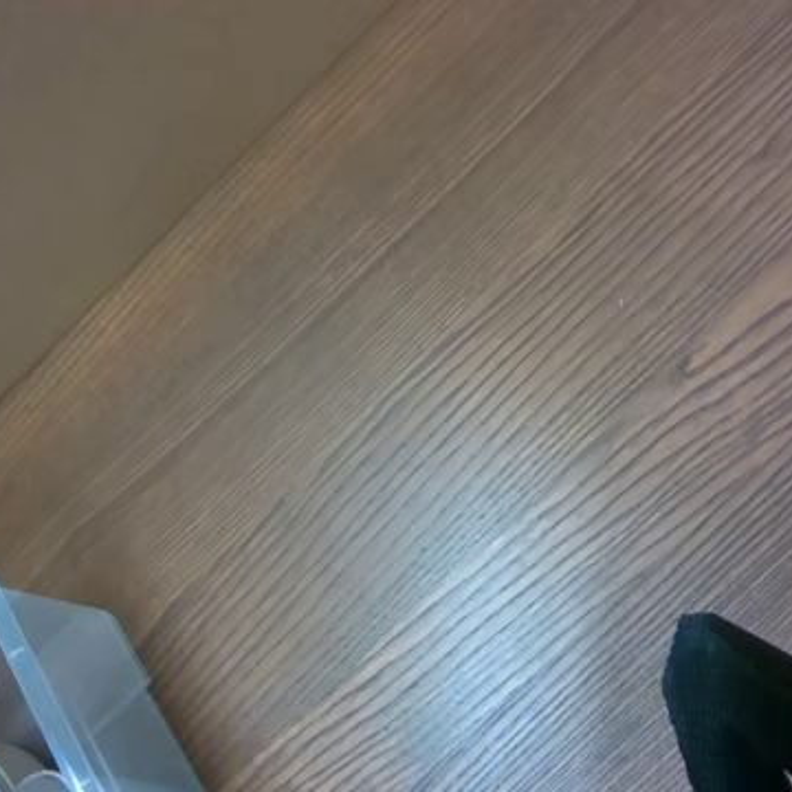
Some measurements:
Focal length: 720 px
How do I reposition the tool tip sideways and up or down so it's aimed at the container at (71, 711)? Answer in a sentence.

Centering the claw on the container at (71, 711) means moving it 13.4 cm to the left and 24.4 cm down.

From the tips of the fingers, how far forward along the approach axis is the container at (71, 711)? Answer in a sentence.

The forward offset of the container at (71, 711) from the gripper's fingertips along the gripper's axis is 20.5 cm.

